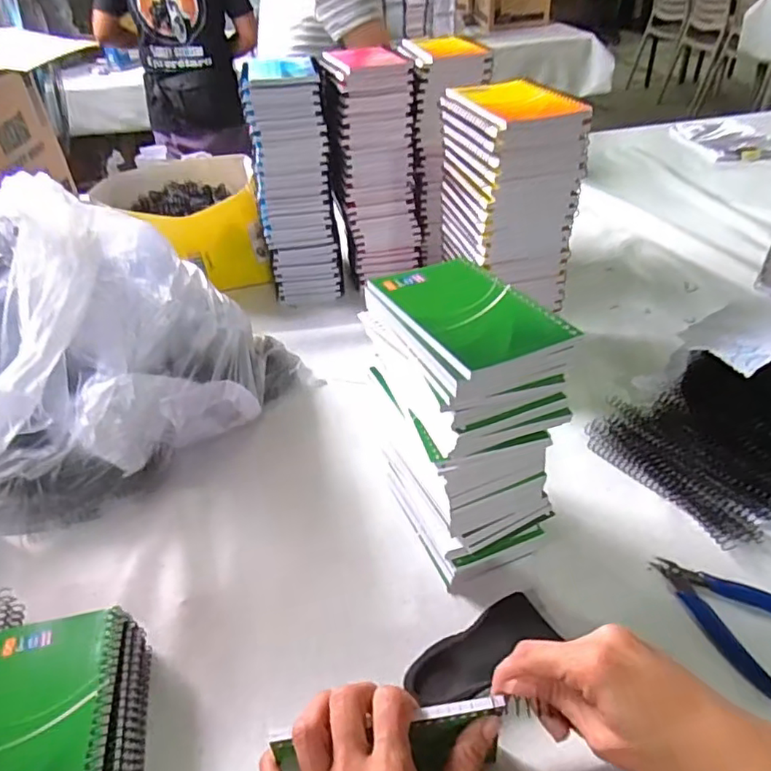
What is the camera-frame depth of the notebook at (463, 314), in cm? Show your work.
Edge pixels: (379, 277), (532, 372)
Real span parallel to the image plane ≈ 11.5 cm
Apparent span = √((532 - 379)² + (372 - 277)²) = 180 px
Focal length ≈ 580 px
Distance = focal length · real span / apparent span = 580 · 11.5 / 180 = 37.1 cm
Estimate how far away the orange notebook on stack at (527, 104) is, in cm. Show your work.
Edge pixels: (446, 95), (591, 110)
Real span parallel to the image plane ≈ 13.3 cm
Apparent span = √((591 - 446)² + (110 - 95)²) = 146 px
Distance = focal length · real span / apparent span = 580 · 13.3 / 146 = 52.8 cm
